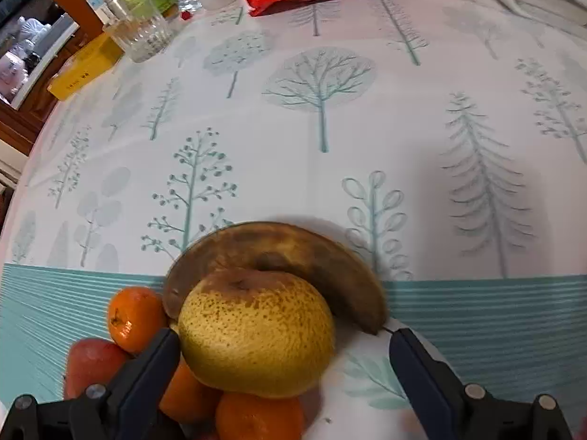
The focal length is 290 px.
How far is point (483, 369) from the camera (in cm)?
12.1
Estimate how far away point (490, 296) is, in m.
0.13
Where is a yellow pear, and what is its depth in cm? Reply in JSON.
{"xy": [254, 331], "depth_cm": 10.1}
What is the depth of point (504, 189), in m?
0.14
